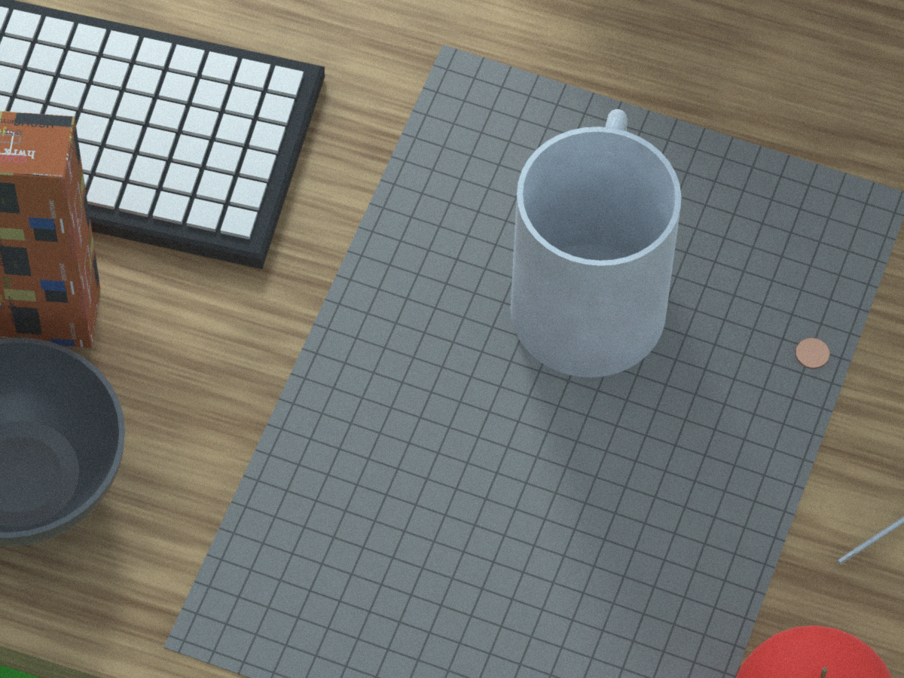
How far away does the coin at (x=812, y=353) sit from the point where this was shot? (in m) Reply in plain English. Seen from the camera, the coin at (x=812, y=353) lies at a depth of 1.79 metres.
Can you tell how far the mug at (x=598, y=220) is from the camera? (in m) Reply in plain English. The distance between the lens and the mug at (x=598, y=220) is 1.80 metres.
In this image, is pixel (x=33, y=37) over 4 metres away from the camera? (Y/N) N
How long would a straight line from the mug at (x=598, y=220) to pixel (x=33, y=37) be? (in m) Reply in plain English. The straight-line distance between the mug at (x=598, y=220) and pixel (x=33, y=37) is 0.34 metres.
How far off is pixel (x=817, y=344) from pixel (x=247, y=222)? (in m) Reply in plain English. The estimated distance from pixel (x=817, y=344) to pixel (x=247, y=222) is 0.31 metres.
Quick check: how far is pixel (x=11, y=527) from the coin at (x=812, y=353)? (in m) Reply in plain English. Measured point to point, pixel (x=11, y=527) and the coin at (x=812, y=353) are 0.43 metres apart.
